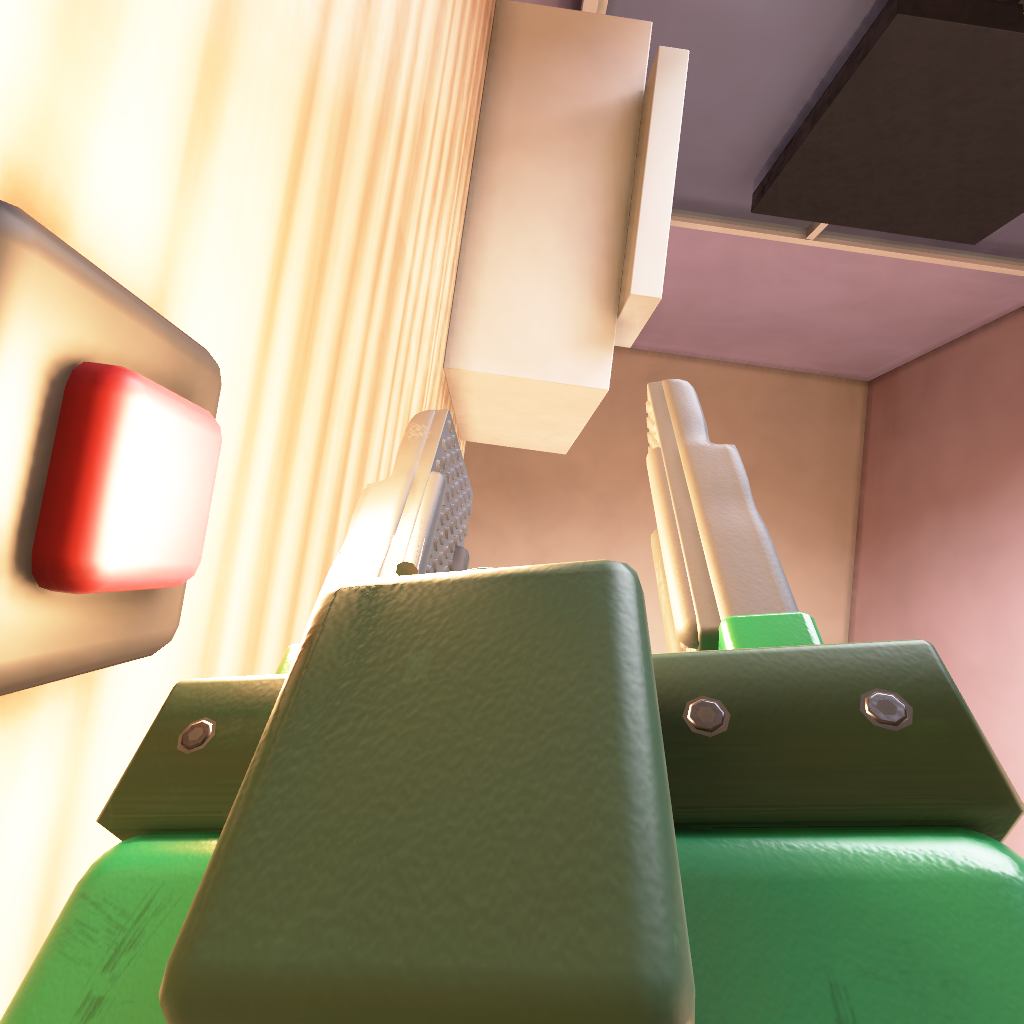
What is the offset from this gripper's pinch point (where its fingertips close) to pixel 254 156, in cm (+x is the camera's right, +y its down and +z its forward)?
(-9.8, -10.2, 5.0)

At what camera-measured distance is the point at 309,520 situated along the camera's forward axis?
1.054 ft

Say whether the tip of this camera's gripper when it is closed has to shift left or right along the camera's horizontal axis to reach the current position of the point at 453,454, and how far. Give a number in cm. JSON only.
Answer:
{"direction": "left", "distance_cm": 2.5}

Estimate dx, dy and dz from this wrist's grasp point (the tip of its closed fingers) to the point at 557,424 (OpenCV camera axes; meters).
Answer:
(0.065, -0.128, 0.868)

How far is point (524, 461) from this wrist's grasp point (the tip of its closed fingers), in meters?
3.026

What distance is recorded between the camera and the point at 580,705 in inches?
1.76

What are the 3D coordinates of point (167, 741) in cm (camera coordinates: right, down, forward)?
(-4.3, 2.8, 7.6)

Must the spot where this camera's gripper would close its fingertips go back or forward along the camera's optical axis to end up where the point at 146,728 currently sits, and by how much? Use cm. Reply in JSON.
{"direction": "forward", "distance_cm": 3.0}

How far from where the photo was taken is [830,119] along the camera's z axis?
1410mm

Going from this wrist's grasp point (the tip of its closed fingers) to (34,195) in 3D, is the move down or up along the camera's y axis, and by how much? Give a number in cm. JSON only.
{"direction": "up", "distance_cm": 4.4}

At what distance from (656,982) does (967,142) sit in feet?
6.411

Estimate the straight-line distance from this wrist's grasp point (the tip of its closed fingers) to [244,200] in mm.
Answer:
140

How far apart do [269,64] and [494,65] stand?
782 mm

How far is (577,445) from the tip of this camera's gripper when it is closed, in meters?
3.068

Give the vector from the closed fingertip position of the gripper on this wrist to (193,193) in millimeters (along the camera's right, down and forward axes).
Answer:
(-101, -72, 17)

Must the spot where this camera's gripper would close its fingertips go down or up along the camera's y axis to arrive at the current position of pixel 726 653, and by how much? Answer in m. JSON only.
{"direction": "down", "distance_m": 0.034}

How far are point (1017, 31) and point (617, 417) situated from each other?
7.011ft

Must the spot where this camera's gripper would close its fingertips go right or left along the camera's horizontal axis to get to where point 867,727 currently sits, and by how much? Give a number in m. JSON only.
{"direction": "right", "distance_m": 0.025}

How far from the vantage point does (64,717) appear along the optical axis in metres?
0.148

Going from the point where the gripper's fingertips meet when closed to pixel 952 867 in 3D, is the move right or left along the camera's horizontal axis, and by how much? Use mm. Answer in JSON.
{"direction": "right", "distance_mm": 26}
